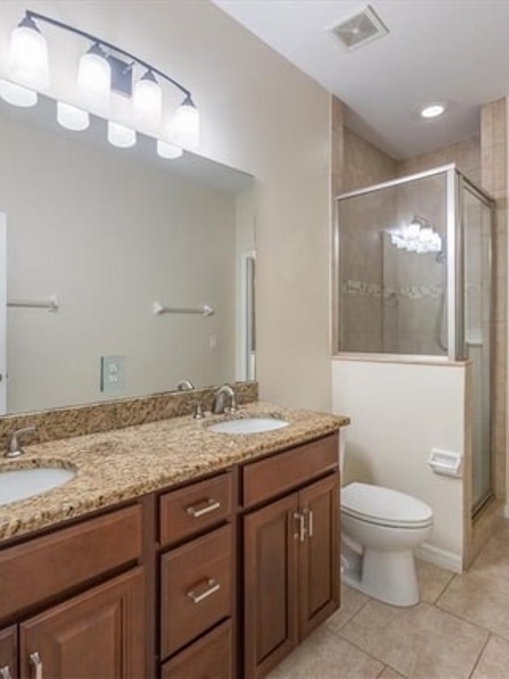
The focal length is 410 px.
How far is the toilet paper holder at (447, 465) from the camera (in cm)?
211.1
